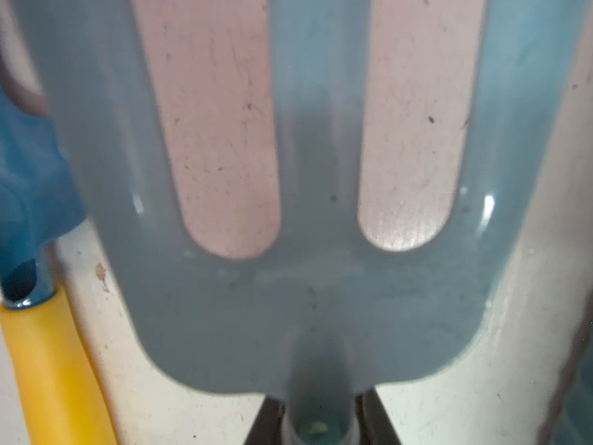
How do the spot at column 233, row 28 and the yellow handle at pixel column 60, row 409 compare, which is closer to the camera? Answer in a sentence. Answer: That would be the spot at column 233, row 28.
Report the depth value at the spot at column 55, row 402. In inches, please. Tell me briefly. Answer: Estimated at 4.7 in.
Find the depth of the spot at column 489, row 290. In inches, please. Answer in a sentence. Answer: The depth is 4.2 in.
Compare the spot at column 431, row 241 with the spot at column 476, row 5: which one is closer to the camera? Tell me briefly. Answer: Looks like the spot at column 476, row 5.
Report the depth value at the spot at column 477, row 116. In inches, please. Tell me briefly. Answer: Roughly 3.4 in.
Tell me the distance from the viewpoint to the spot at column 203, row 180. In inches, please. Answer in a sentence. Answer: The camera is 4.0 in from the spot at column 203, row 180.
